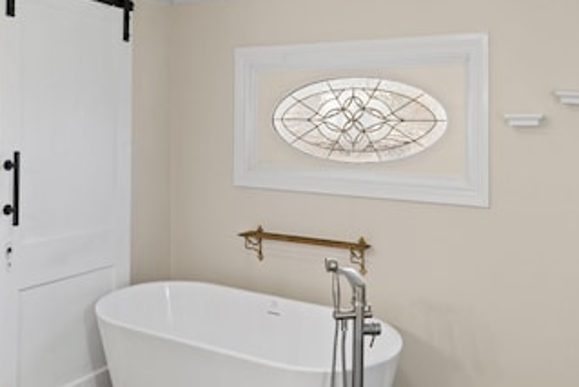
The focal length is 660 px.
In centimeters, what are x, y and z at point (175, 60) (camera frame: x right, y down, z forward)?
(-65, -74, 379)

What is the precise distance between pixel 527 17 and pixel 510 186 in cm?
70

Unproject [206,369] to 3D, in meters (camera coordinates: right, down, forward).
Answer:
(-0.33, 0.70, 2.55)

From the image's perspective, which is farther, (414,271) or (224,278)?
(224,278)

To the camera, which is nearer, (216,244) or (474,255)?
(474,255)

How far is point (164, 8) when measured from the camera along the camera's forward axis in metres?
3.74

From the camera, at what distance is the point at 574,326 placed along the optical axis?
2.72 m

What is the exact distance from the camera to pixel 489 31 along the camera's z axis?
9.55ft

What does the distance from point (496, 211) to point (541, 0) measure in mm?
876

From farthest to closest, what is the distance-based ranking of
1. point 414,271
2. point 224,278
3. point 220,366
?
point 224,278 → point 414,271 → point 220,366

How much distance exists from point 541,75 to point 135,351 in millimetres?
2055

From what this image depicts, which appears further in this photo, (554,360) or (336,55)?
(336,55)

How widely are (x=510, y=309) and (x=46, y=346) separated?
2104 mm

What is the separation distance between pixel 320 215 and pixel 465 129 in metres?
0.82

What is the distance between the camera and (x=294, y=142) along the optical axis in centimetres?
343

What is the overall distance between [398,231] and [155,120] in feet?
4.93

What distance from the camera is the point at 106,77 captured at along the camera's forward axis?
10.8 feet

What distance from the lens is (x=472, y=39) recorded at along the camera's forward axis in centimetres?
294

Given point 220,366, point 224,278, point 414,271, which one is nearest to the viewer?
point 220,366

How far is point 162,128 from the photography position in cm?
375

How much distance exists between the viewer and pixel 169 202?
3820 millimetres

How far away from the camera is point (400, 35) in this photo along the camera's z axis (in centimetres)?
311

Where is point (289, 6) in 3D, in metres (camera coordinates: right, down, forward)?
(0.00, -0.93, 3.41)
